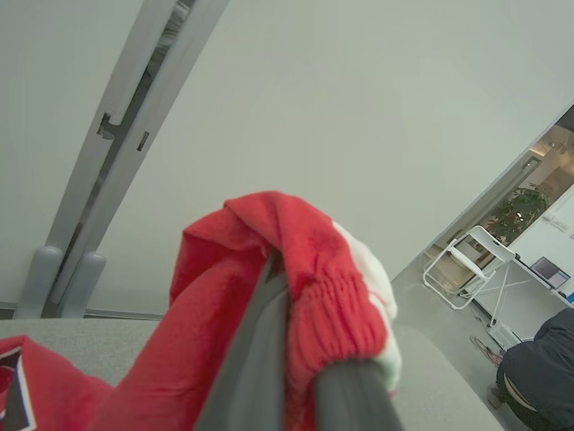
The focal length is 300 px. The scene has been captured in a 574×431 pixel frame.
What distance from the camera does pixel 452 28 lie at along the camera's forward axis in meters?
0.539

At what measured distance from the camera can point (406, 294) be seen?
255.3 centimetres

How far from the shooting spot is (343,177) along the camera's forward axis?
67.1 cm

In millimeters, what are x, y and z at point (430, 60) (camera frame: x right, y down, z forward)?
(282, -304, 565)

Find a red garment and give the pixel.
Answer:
(288,252)

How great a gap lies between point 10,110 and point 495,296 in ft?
13.429

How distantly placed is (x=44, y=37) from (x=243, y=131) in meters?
0.282

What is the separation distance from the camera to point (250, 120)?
50.0 centimetres

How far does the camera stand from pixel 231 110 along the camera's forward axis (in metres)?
0.478

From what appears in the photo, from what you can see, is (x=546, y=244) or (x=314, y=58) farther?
(x=546, y=244)

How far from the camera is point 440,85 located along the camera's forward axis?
0.615 metres

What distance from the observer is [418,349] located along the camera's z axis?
2.527 ft

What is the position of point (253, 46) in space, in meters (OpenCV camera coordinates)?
(-0.049, -0.251, 0.432)

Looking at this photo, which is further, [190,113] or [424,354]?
[424,354]

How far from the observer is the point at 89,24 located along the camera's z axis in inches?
13.62

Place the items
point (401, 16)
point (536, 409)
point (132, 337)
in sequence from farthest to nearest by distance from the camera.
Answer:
point (536, 409) > point (401, 16) > point (132, 337)

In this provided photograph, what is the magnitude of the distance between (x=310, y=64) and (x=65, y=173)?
0.421 meters

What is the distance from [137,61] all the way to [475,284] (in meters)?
3.720
